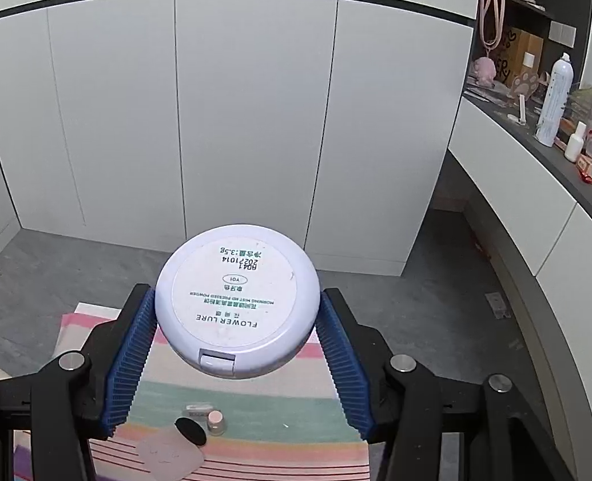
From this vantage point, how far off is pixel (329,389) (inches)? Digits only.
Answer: 22.8
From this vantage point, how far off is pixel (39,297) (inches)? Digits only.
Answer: 43.1
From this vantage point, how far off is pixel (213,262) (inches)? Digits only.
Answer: 4.6
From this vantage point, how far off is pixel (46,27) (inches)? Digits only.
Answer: 31.0
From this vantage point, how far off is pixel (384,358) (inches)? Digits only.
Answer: 3.3
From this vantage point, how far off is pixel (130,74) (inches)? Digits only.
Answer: 36.6
